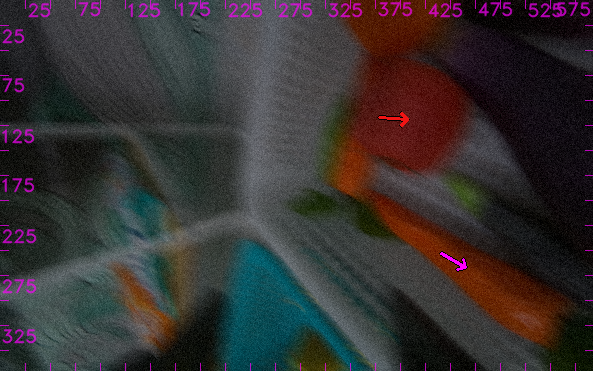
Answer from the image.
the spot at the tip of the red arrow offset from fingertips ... Right by 0.062 m, then up by 0.063 m, then forward by 0.063 m.
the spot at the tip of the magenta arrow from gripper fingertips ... 0.125 m.
